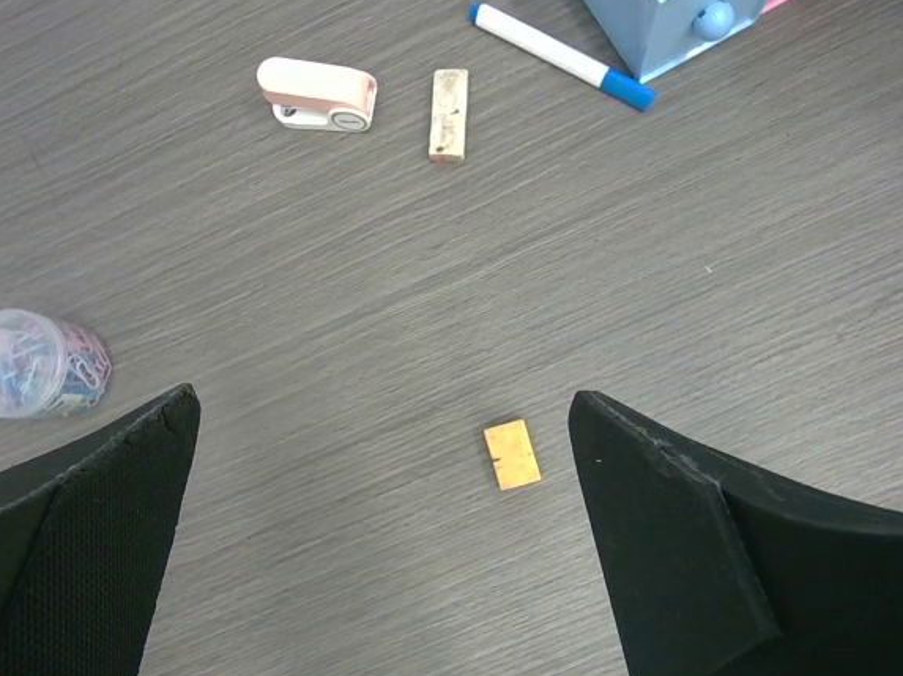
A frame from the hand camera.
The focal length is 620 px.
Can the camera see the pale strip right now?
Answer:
yes
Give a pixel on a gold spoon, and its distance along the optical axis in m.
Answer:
not in this picture
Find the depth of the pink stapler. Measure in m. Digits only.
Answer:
0.347
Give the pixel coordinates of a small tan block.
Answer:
(512, 454)
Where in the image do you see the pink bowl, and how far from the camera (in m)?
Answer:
no pink bowl visible
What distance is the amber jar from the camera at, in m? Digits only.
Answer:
not in view
